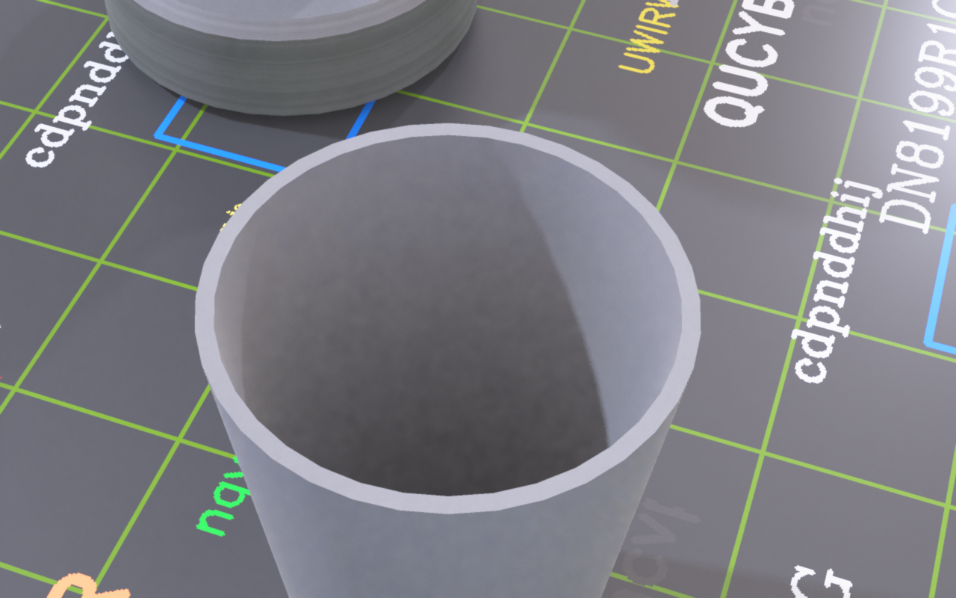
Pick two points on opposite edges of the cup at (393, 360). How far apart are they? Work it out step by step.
Real span ≈ 7.7 cm
Opposite edges: (201, 360), (694, 360)
Apparent span = 694 − 201 = 493 px
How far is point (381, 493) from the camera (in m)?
0.225
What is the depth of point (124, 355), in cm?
38.2
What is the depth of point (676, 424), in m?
0.373
